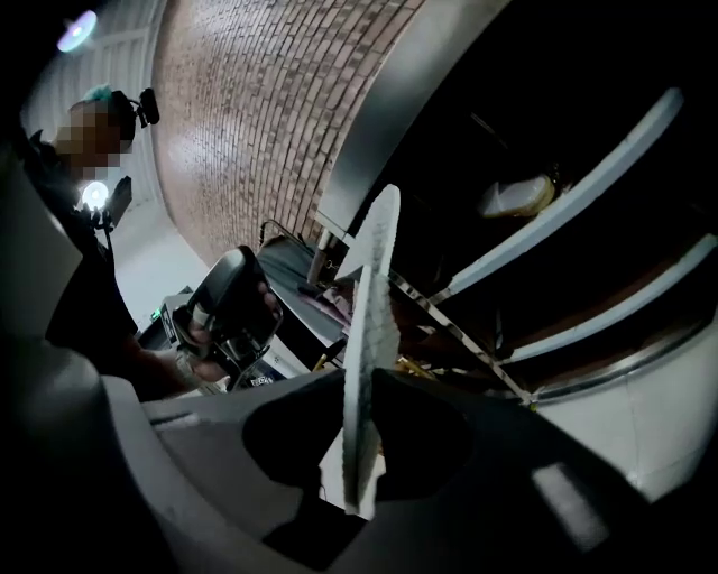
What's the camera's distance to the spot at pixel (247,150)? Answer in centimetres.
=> 78.1
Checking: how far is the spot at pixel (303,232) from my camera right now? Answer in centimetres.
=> 102.8
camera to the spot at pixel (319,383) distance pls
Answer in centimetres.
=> 7.8
